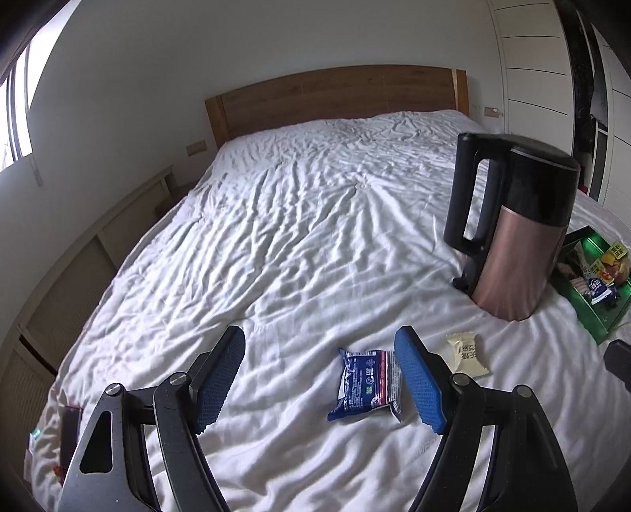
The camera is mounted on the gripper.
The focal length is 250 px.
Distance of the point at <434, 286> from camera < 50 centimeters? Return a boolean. true
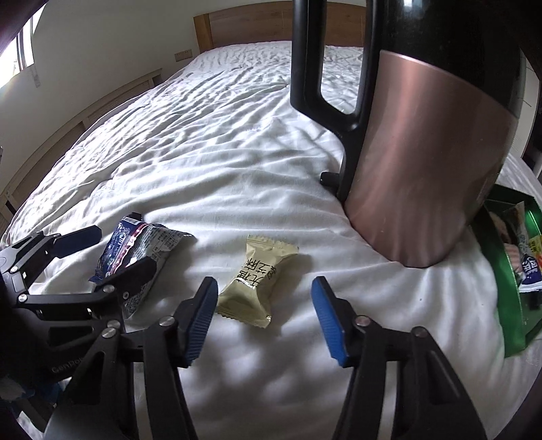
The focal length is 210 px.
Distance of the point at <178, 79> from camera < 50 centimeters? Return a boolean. false
